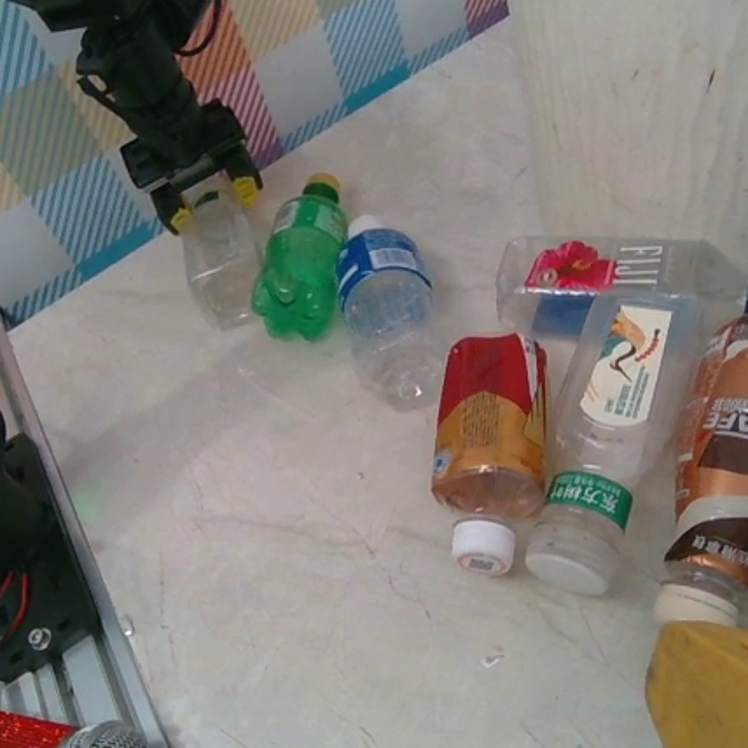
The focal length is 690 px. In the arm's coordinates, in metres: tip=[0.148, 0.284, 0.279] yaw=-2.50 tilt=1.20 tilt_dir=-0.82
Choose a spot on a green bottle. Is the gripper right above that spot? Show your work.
Green bottle: pixel (294, 289)
Going straight down, the gripper lands: below the image
Gap right in the image ≈ -0.067 m
Gap up in the image ≈ 0.352 m
Image right, in the arm's axes = (cos(yaw), sin(yaw)) = (cos(-2.50), sin(-2.50)) = (-0.801, -0.598)
Image up, in the arm's axes = (-sin(yaw), cos(yaw)) = (0.598, -0.801)
Move = gap right · image right + gap up · image up = -0.067 · (-0.801, -0.598) + 0.352 · (0.598, -0.801) = (0.264, -0.242) m
Goal = tip + move = (0.148, 0.284) + (0.264, -0.242) = (0.412, 0.042) m
Length of the move = √(0.264² + (-0.242)²) = 0.358 m
Lined up (within 0.02 m)? 0.358 ≥ 0.02, so no
